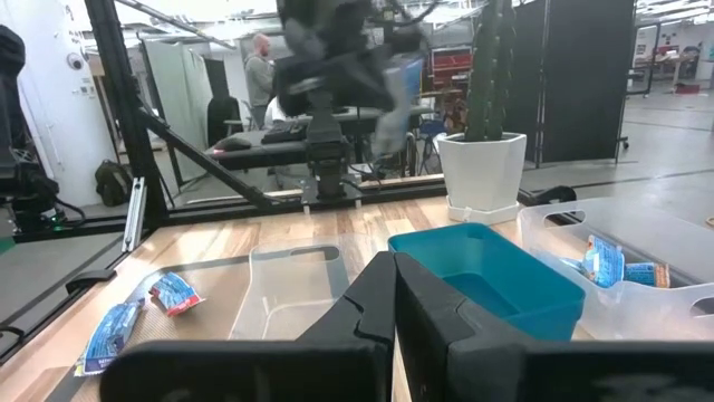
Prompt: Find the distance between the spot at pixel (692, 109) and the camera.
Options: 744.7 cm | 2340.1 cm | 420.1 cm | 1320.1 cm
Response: 420.1 cm

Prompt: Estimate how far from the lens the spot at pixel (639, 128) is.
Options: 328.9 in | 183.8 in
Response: 183.8 in

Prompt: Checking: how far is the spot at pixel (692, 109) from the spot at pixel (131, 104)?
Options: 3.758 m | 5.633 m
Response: 5.633 m

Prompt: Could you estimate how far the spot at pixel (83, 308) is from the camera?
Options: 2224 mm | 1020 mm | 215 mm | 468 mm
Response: 468 mm

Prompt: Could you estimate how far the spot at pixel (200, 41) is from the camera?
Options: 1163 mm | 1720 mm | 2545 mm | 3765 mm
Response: 3765 mm

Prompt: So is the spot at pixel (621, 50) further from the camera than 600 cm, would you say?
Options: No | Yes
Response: No

